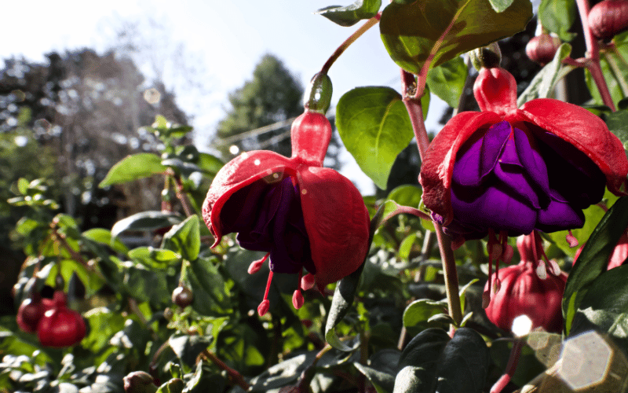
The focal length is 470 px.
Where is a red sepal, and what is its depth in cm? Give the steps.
Pixel: (334, 223)
Endpoints: (323, 168), (343, 277)
Size in the image = √((343 - 323)² + (277 - 168)²) = 111 px
Real size ≈ 3.0 cm
Depth = focal length × real size / size in the image = 470 × 3.0 / 111 = 12.7 cm
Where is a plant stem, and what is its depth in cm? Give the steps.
Pixel: (439, 230)
Endpoints: (406, 72), (458, 325)
Size in the image = √((458 - 406)² + (325 - 72)²) = 258 px
Real size ≈ 9.2 cm
Depth = focal length × real size / size in the image = 470 × 9.2 / 258 = 16.8 cm
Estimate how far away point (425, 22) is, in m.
0.137
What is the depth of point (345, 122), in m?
0.190
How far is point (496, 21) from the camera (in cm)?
13.0
